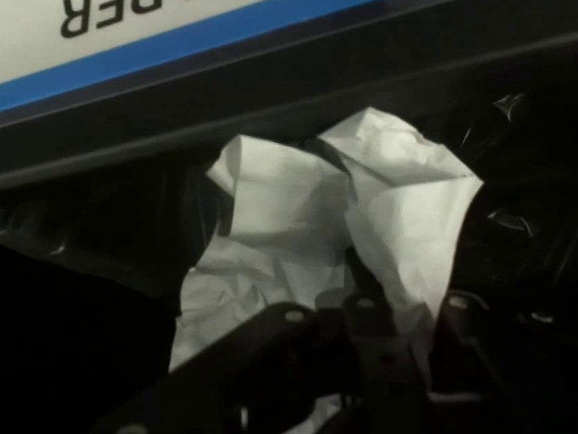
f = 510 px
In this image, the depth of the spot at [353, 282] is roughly 15 centimeters.
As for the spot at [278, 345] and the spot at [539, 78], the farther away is the spot at [539, 78].
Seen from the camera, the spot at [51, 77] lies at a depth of 17 centimeters.
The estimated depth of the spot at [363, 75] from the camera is 14 centimeters.
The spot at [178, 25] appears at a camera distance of 16 centimeters.
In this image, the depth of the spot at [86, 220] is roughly 31 centimeters.
